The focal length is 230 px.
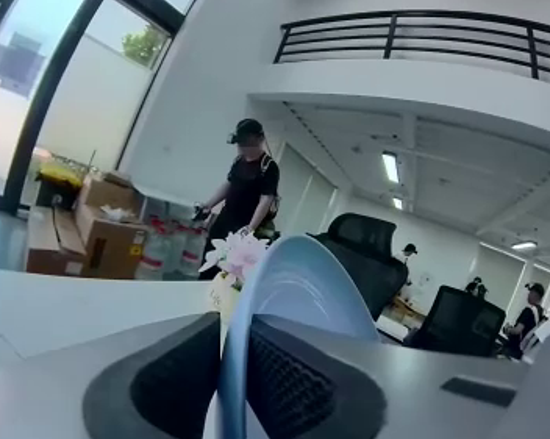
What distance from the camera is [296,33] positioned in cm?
289.9

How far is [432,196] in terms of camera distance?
4.77 m

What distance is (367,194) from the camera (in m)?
5.92

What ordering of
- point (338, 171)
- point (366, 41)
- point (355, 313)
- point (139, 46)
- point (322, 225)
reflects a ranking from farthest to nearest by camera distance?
1. point (322, 225)
2. point (338, 171)
3. point (366, 41)
4. point (139, 46)
5. point (355, 313)

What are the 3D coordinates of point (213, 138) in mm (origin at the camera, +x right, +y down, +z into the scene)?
(-743, -1007, 2729)

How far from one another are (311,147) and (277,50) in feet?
6.47

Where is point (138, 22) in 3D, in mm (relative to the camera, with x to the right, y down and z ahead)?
(-1398, -2156, 1776)

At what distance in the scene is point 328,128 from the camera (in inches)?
152.53

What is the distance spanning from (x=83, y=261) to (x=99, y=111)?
5.276 ft

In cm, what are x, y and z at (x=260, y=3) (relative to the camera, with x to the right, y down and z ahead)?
(-7.2, -299.1, 255.2)

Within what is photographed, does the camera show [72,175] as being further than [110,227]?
Yes

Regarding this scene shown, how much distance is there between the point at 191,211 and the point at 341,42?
2.79 m

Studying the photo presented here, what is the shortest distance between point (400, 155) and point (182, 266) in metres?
3.53

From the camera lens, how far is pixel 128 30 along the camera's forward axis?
1.74 metres

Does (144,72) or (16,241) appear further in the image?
(144,72)

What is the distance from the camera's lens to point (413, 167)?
3.79 m

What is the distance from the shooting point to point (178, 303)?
47.1 cm

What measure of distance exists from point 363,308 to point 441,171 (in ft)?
14.59

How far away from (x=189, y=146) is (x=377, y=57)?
2404 mm

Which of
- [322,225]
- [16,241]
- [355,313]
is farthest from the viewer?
[322,225]

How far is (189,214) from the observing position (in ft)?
7.98

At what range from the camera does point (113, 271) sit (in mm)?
1561

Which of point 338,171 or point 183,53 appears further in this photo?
point 338,171
